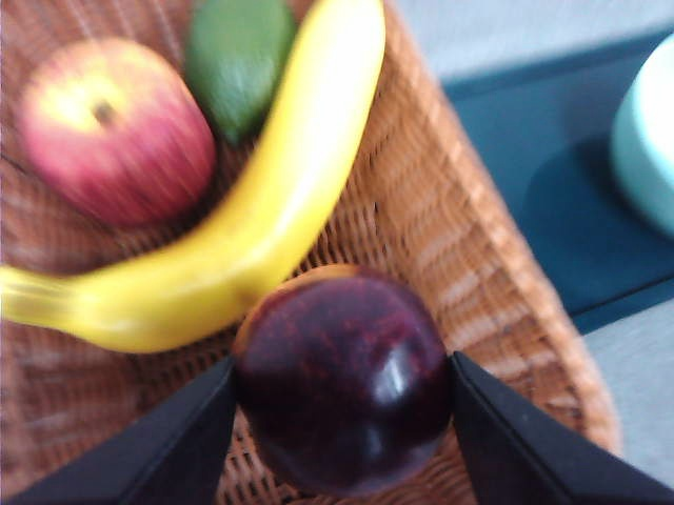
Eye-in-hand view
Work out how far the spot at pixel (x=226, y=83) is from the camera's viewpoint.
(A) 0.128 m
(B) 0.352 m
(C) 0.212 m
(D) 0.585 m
C

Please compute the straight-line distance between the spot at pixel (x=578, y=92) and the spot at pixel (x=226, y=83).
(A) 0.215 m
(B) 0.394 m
A

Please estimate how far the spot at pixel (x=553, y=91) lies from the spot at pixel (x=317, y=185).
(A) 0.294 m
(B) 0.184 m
B

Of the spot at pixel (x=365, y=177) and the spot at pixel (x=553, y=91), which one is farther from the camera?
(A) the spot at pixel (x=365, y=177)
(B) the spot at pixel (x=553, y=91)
B

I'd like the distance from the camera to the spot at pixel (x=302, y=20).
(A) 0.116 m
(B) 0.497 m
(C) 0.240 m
C

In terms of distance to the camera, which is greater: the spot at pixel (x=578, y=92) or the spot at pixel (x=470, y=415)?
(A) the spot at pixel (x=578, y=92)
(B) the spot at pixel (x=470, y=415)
A

